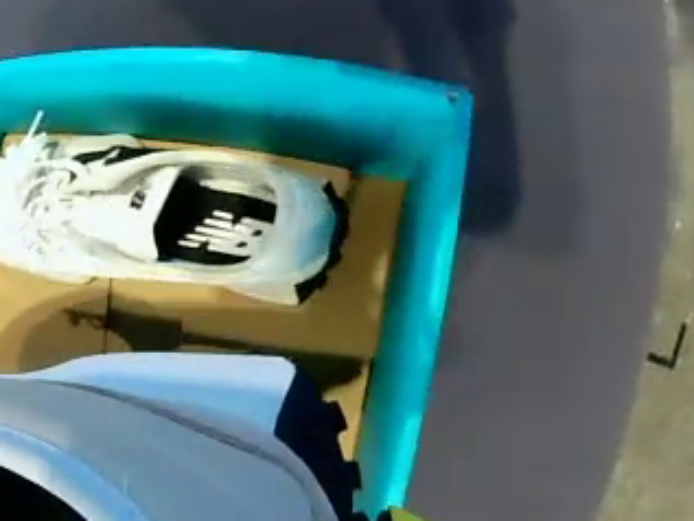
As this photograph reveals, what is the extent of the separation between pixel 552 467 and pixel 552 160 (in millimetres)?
256

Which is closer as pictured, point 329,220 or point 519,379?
point 329,220

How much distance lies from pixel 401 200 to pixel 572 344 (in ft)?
0.59

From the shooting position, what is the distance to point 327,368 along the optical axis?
1.082 feet

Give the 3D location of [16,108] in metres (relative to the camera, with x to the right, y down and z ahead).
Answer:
(-0.237, -0.121, 0.262)

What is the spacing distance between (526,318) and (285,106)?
23.5cm

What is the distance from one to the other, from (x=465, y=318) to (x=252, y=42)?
0.27 metres

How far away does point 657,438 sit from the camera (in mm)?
1145

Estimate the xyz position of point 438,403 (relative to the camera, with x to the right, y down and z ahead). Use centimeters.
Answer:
(7.1, 10.8, 33.6)

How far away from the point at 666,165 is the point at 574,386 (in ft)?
0.72

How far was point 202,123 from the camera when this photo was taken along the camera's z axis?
0.28 metres

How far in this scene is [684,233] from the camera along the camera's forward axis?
114.5 cm

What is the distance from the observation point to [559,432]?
339mm

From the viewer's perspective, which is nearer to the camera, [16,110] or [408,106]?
[408,106]

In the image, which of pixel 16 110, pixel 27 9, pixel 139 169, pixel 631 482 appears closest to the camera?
pixel 139 169

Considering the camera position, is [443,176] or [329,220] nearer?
[443,176]

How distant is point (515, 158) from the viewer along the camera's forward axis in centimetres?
34.1

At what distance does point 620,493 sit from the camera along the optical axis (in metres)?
1.14

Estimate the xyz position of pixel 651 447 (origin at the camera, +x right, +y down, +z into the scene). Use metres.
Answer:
(0.970, 0.552, 1.145)

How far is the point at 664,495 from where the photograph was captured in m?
1.15

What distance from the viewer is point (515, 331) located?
1.111ft

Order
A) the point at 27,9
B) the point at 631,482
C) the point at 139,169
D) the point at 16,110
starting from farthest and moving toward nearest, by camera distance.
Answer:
the point at 631,482
the point at 27,9
the point at 16,110
the point at 139,169

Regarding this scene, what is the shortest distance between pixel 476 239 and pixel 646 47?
0.28 meters
